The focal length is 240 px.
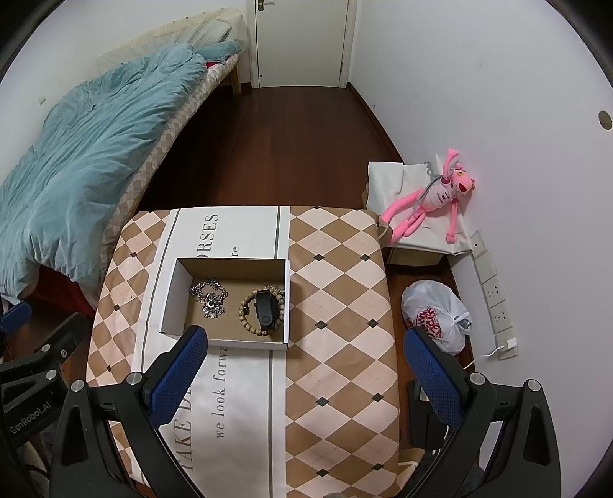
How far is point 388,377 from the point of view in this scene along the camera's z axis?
0.319 m

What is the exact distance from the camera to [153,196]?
3.609 ft

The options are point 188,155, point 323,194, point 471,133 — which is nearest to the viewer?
point 471,133

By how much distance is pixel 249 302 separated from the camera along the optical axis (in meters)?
0.373

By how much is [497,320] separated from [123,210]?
1.171 m

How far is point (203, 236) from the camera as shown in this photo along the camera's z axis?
1.428 ft

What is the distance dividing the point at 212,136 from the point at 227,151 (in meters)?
0.270

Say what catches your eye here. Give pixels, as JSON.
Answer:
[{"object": "shiny metal chain", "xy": [210, 299]}]

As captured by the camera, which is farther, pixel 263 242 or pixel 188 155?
pixel 188 155

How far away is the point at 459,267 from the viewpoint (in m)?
0.778

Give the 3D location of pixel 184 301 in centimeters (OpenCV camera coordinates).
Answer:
(-19.9, 6.8, 35.4)

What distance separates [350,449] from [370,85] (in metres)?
2.032

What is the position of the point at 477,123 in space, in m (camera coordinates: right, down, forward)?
(0.595, -0.472, 0.545)

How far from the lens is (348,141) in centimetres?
139.2

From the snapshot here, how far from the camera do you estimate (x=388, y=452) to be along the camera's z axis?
0.840 feet

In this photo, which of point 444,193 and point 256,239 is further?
point 444,193

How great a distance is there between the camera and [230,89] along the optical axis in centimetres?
178.4

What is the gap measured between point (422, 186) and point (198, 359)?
1.010 m
